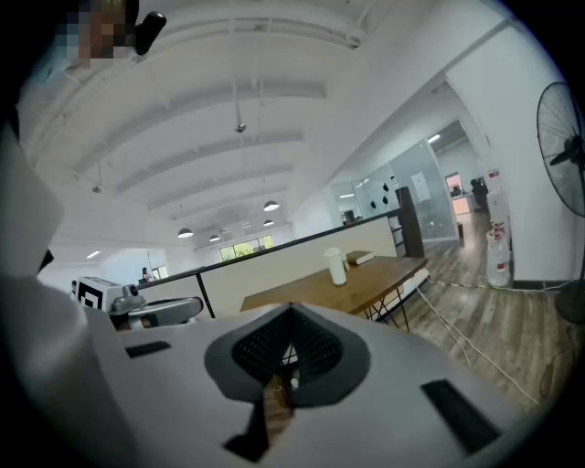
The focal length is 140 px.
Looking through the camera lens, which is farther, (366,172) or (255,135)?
(366,172)

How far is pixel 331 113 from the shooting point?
211.0cm

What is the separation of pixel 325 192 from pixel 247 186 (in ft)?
9.160

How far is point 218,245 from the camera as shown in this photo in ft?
19.004

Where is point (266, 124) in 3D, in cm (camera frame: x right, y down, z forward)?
(-66.6, -255.1, 265.8)

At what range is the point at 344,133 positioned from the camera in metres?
2.045

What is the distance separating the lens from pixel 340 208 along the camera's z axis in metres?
4.246

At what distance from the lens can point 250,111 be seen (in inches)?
85.41

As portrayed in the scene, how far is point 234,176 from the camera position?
400.7cm

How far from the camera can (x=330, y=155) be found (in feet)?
8.629

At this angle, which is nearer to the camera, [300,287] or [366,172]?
[300,287]

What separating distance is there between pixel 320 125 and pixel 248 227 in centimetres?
502.7

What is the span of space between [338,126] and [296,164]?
8.207 ft

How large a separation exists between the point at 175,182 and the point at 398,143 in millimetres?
5994

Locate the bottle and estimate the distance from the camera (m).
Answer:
[336, 267], 0.659 m

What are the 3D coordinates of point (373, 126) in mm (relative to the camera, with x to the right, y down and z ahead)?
(1090, -1515, 1479)

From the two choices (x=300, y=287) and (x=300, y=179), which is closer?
(x=300, y=287)

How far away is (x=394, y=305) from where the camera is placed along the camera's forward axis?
1397 millimetres
